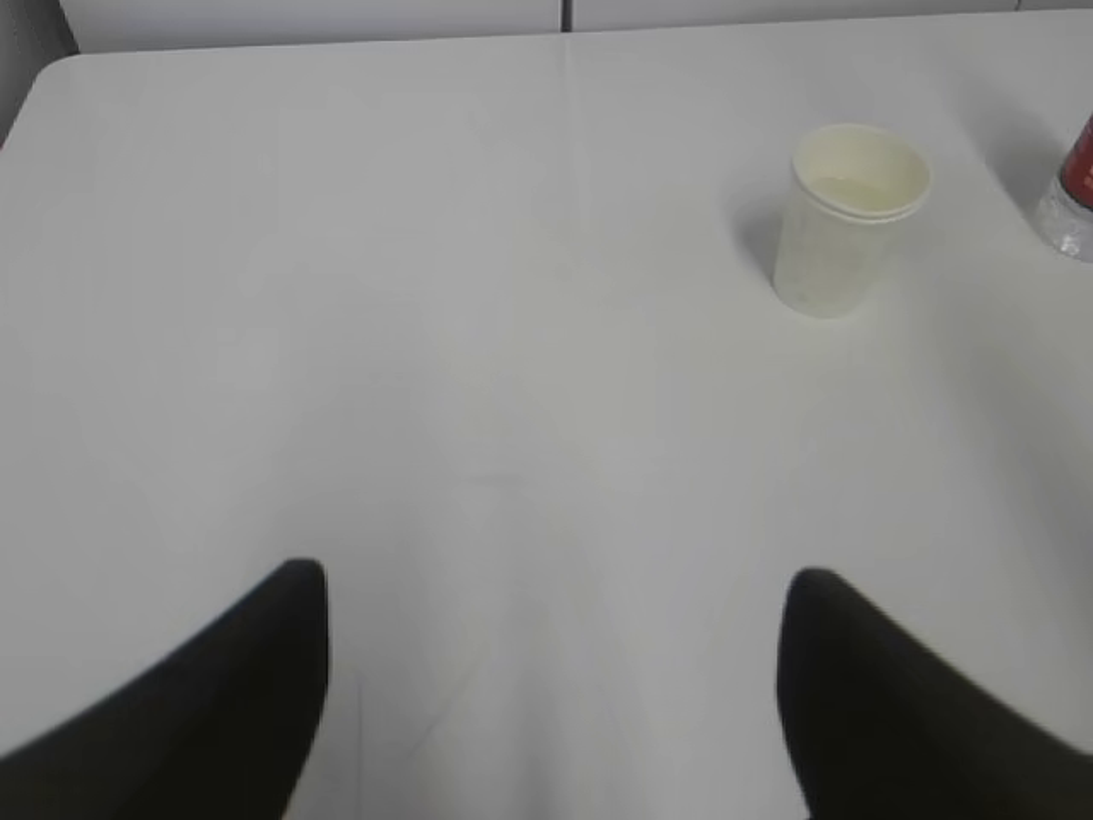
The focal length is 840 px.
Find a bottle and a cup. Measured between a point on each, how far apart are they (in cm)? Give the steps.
Bottle: pixel (1064, 212), depth ≈ 49.6 cm
Cup: pixel (859, 178), depth ≈ 44.3 cm
Offset in the image plane ≈ 13.9 cm
Depth offset = 49.6 − 44.3 = 5.3 cm
Distance = √(offset in the image plane² + depth offset²) = √(13.9² + 5.3²) = 14.9 cm
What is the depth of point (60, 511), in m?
0.386
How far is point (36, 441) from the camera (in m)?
0.411
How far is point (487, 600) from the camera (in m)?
0.360
